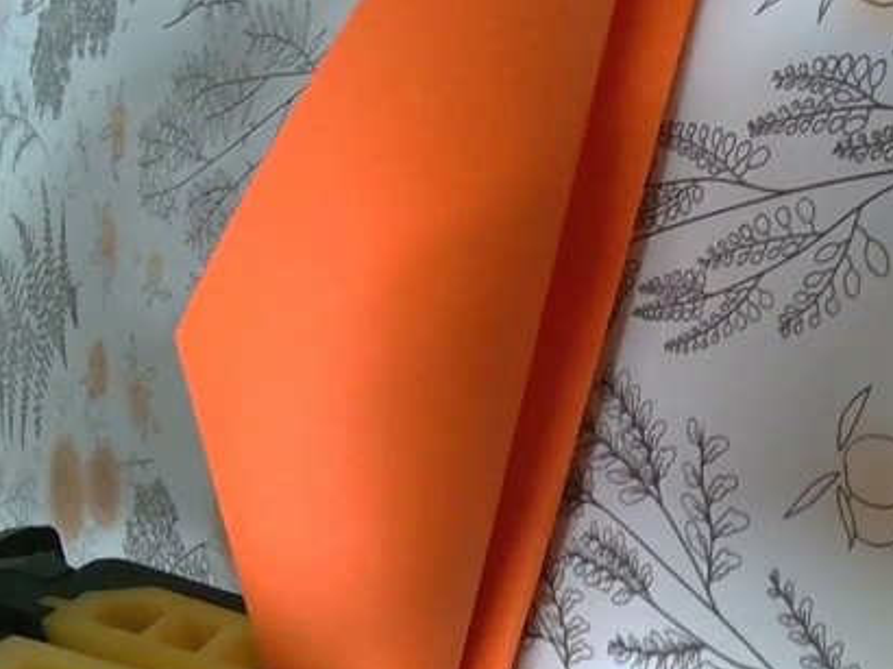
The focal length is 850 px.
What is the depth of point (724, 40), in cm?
11.5
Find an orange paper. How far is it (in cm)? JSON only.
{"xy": [417, 264], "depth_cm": 10.4}
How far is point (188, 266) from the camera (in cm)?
23.5
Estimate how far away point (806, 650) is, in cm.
10.9
